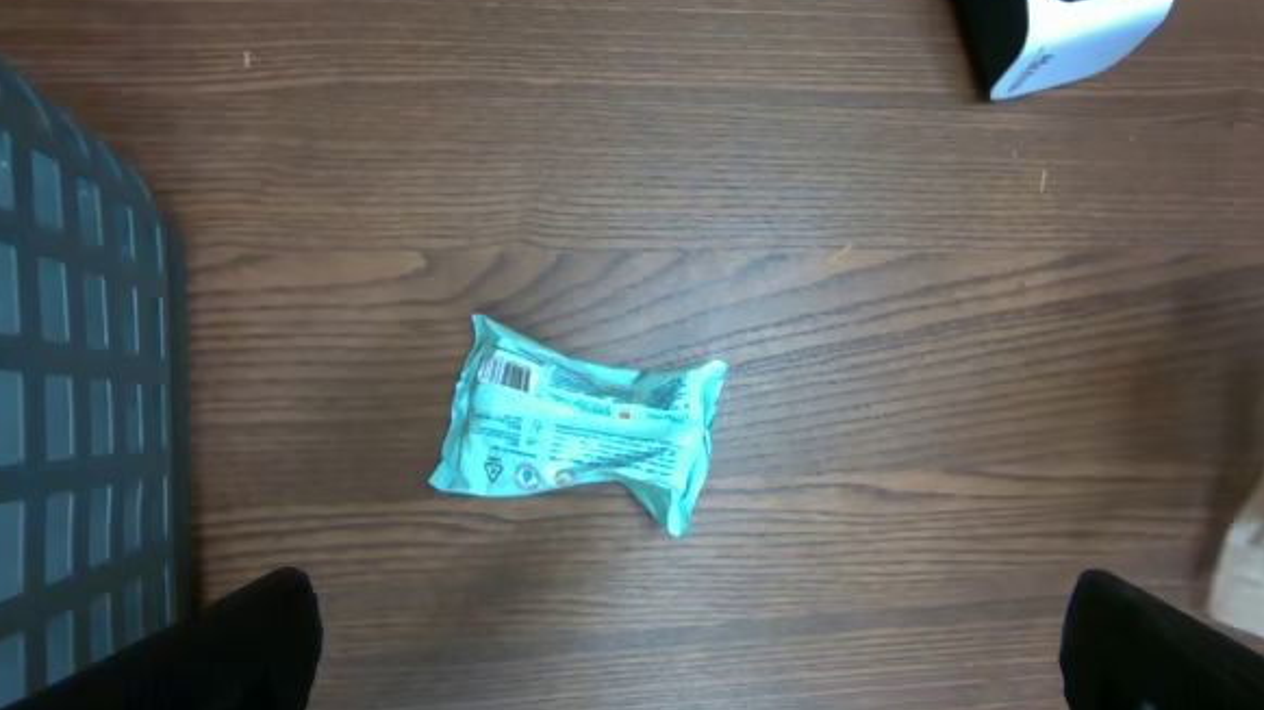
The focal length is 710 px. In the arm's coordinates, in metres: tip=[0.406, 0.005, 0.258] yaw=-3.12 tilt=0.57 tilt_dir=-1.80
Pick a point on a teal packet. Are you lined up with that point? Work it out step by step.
Teal packet: at (563, 422)
Going straight down, the gripper lands at: (596, 481)
Offset right in the picture ≈ -0.016 m
Offset up in the picture ≈ 0.027 m
Picture right, in the arm's axes = (cos(yaw), sin(yaw)) = (cos(-3.12), sin(-3.12)) = (-1.000, -0.022)
Picture up, in the arm's axes = (-sin(yaw), cos(yaw)) = (0.022, -1.000)
Move = offset right · picture right + offset up · picture up = -0.016 · (-1.000, -0.022) + 0.027 · (0.022, -1.000) = (0.017, -0.027) m
Target = tip + move = (0.406, 0.005) + (0.017, -0.027) = (0.423, -0.022) m
Distance to move = √(0.017² + (-0.027)²) = 0.032 m
Lined up (within 0.02 m)? 0.032 ≥ 0.02, so no
